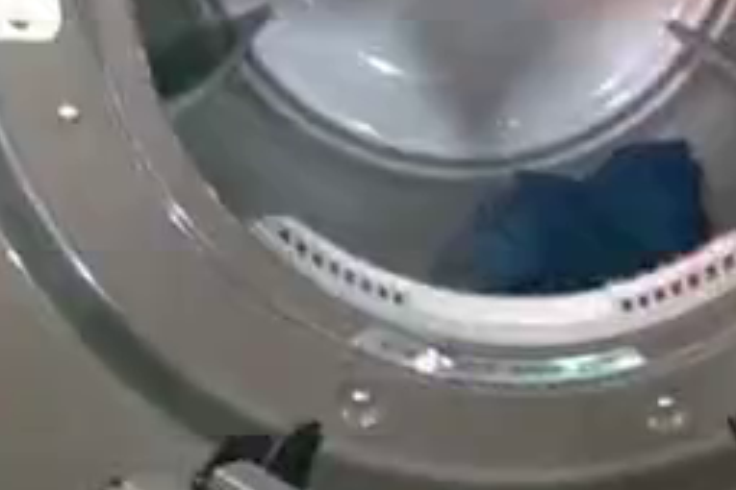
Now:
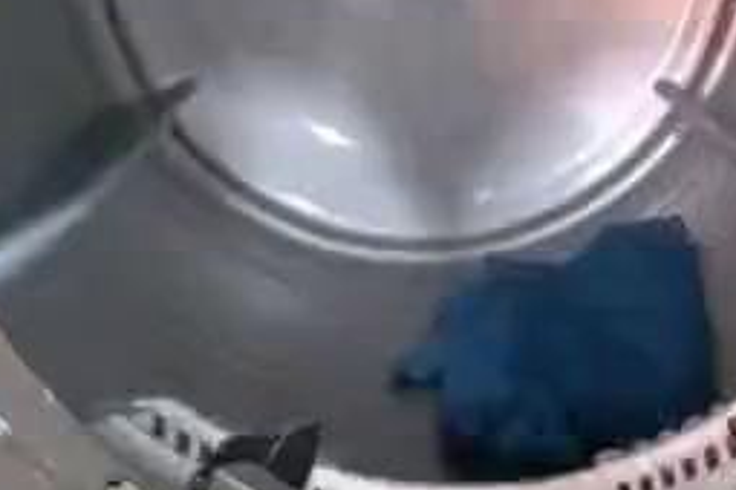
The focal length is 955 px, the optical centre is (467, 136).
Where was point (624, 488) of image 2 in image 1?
[627, 302]
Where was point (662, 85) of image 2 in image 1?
[677, 27]
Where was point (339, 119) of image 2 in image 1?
[391, 52]
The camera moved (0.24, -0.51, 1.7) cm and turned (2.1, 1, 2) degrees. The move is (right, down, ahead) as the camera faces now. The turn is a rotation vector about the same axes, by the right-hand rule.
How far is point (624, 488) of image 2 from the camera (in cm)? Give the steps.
Same point in image 1: (627, 302)
Lens distortion: small
Without the rotation = (627, 302) rotated by (-2.1, -1, -2) degrees = (617, 332)
Parallax in y = 332 - 488 = -156 px
Pixels from centre = 332 - 136 = 196 px
Depth = (focal length × move down - pixels from centre × move ahead) / parallax = (955 × (-0.51) - 196 × 1.7) / (-156) = (-487.05 - 333.2) / (-156) = -820.25 / (-156) = 5.3 cm
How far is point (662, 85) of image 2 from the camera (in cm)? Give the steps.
Same point in image 1: (677, 27)
Lens distortion: small
Without the rotation = (677, 27) rotated by (-2.1, -1, -2) degrees = (656, 56)
Parallax in y = 56 - 85 = -29 px
Pixels from centre = 56 - 136 = -80 px
Depth = (focal length × move down - pixels from centre × move ahead) / parallax = (955 × (-0.51) - (-80) × 1.7) / (-29) = (-487.05 - (-136)) / (-29) = -351.05 / (-29) = 12.1 cm
